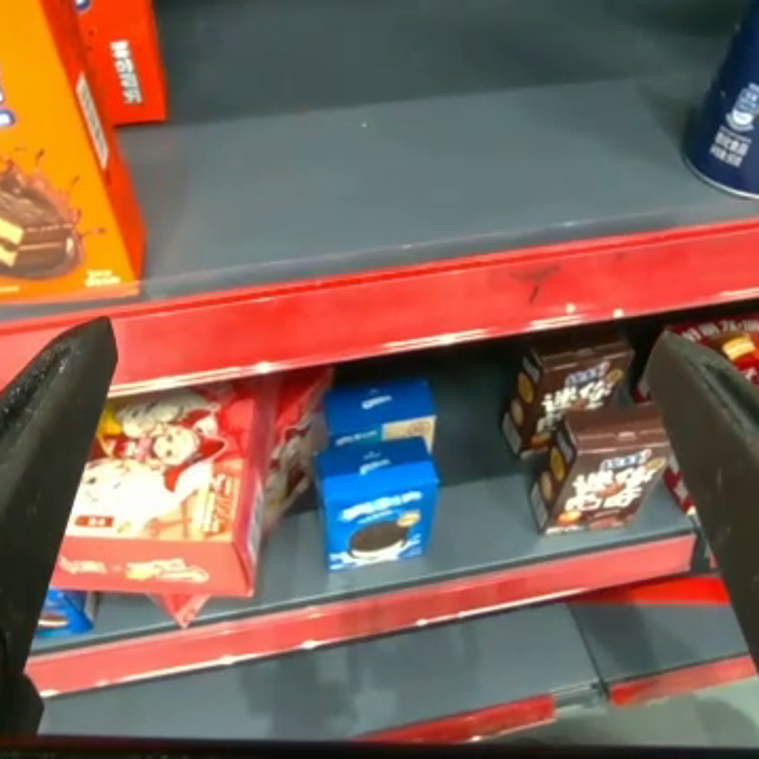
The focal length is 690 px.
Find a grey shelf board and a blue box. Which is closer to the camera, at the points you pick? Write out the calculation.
Grey shelf board: pixel (403, 129), depth ≈ 37.9 cm
Blue box: pixel (376, 477), depth ≈ 57.1 cm
Comparison: 37.9 < 57.1
Answer: grey shelf board
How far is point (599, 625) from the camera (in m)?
1.062
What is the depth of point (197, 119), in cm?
39.0
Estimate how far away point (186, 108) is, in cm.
39.7
